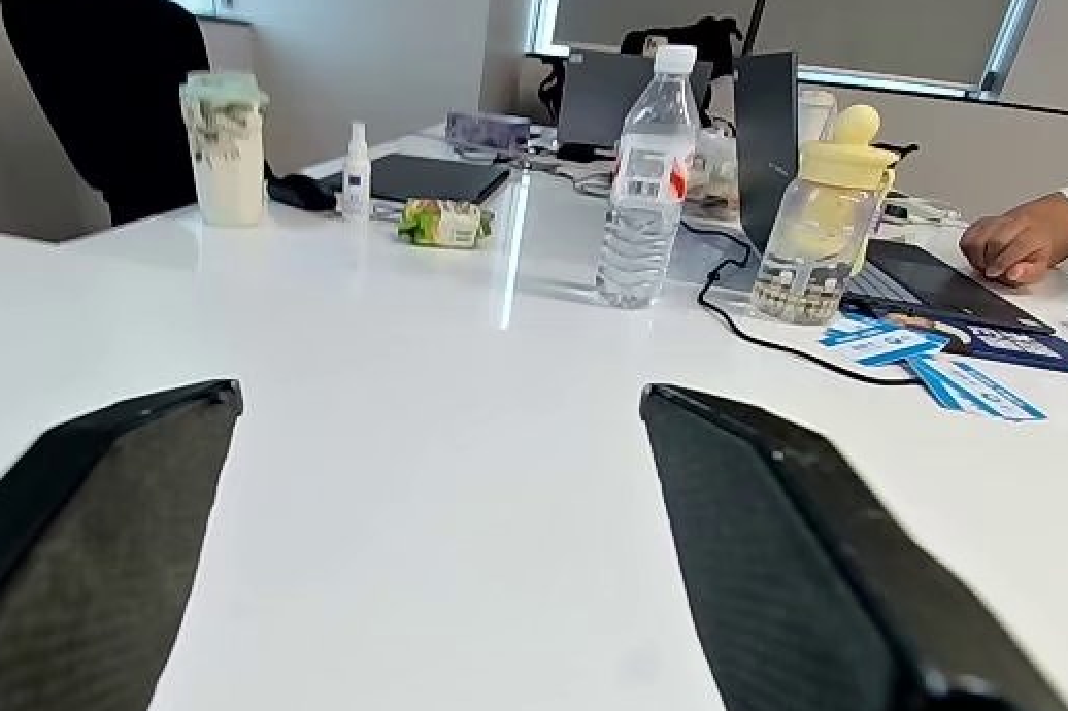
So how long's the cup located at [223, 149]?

15.5 cm

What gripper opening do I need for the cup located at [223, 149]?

7.1 cm

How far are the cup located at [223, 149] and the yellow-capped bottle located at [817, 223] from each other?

57.4 cm

